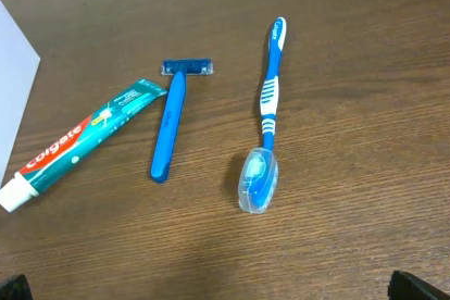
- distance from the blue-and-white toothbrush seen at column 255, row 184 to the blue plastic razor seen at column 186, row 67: 5.3 inches.
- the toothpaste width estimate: 0.9 inches.
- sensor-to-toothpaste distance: 9.7 inches.
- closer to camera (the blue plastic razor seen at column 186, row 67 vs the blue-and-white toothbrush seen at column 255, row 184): The blue-and-white toothbrush.
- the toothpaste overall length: 5.6 inches.
